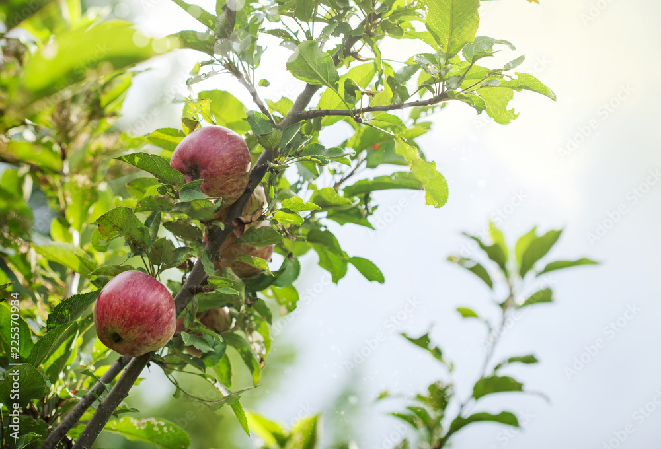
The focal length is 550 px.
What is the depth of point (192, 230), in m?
0.500
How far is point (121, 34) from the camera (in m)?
0.273
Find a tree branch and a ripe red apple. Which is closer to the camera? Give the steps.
Tree branch: at (369, 109), depth ≈ 48.6 cm
Ripe red apple: at (134, 313), depth ≈ 43.9 cm
Depths: 43.9 < 48.6
Closer: ripe red apple
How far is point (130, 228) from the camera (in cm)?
46.3
